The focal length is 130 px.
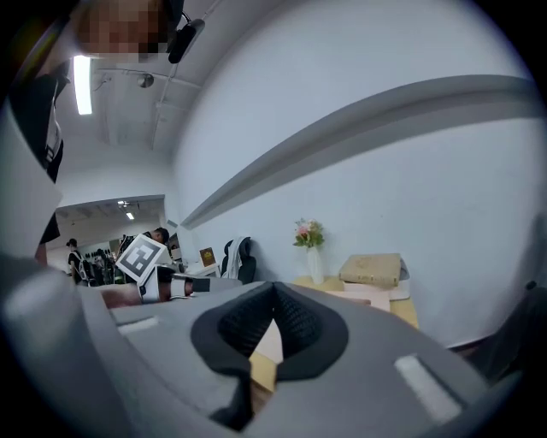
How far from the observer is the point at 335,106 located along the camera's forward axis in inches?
16.35

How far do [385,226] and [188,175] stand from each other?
7.345ft

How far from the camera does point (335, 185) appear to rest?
634 mm

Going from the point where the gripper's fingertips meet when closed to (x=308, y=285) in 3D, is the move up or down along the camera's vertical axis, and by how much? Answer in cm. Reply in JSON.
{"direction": "down", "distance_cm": 33.5}

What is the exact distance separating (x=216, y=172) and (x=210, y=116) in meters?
0.748

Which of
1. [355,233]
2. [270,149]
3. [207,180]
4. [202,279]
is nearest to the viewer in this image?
[202,279]

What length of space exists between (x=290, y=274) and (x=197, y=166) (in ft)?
5.199

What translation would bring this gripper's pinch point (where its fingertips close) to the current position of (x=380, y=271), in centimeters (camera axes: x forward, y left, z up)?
(25.7, -40.3, -14.2)

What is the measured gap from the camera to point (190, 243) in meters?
2.413

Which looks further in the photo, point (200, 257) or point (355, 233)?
point (200, 257)

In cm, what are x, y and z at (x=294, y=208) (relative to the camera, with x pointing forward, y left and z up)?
(81.1, -14.7, 6.1)

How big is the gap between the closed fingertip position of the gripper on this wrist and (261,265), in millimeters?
1028

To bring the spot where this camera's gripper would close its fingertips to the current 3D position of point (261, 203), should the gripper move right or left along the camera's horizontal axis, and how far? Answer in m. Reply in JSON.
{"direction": "left", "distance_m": 0.073}

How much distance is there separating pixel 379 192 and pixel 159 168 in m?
3.603

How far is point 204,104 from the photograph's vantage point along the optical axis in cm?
126.1

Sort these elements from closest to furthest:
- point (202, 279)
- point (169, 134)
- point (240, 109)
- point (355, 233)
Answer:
point (202, 279)
point (355, 233)
point (240, 109)
point (169, 134)

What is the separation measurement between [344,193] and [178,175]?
275.3cm

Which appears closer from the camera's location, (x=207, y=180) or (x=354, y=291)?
(x=354, y=291)

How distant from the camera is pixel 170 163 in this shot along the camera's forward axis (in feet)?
7.867

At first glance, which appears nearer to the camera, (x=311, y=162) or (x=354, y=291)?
(x=354, y=291)

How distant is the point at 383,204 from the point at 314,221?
1.163ft

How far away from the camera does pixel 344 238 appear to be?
63.0cm

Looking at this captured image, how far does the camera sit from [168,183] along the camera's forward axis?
233.8 centimetres

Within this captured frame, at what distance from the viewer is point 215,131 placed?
42.12 inches

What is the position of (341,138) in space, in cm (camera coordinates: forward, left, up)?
(57.3, -37.4, 42.5)

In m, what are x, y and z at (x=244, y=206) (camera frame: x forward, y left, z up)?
(1.129, 0.236, 0.100)

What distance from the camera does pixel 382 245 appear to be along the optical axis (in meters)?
0.507
